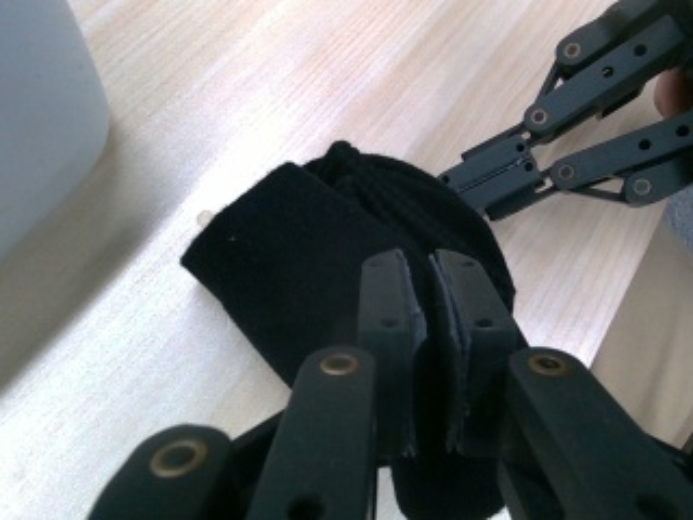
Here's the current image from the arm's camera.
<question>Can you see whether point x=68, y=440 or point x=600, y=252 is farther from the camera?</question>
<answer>Point x=600, y=252</answer>
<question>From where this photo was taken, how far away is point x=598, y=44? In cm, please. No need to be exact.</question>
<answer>14 centimeters</answer>
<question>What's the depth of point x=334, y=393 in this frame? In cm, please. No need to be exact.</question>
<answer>6 centimeters</answer>
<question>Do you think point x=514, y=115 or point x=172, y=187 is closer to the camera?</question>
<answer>Point x=172, y=187</answer>
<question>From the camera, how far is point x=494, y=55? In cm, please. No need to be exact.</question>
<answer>21 centimeters</answer>
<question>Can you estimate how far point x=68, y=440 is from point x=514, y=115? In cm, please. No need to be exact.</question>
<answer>21 centimeters</answer>
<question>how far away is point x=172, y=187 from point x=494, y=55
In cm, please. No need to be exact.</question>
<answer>15 centimeters</answer>
